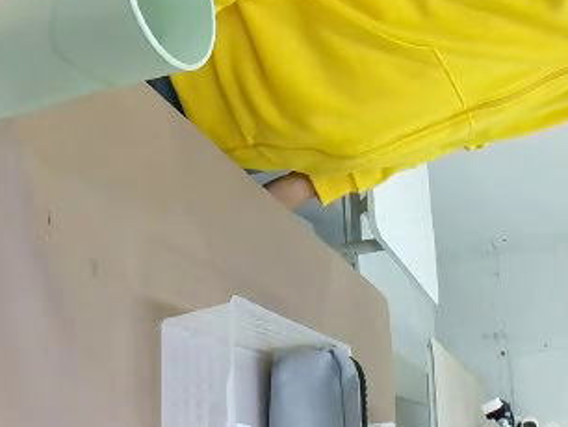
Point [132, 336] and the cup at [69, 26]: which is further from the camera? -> point [132, 336]
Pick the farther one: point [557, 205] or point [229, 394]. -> point [557, 205]
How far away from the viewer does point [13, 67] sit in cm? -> 34.1
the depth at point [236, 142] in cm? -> 80.6
